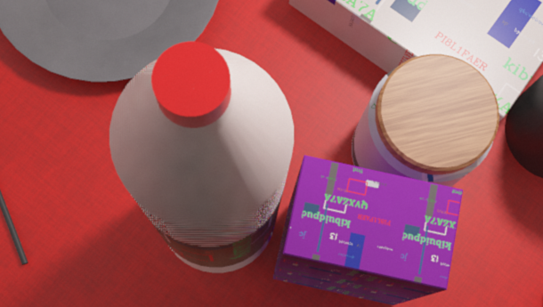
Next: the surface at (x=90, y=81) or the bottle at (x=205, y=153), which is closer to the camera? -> The bottle at (x=205, y=153) is the nearer one.
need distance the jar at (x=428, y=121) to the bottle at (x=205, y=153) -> The distance is about 22.3 cm.
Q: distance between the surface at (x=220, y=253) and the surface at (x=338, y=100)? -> Around 20.4 cm, point to point.
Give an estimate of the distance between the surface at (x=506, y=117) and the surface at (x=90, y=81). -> Straight line: 33.3 cm.
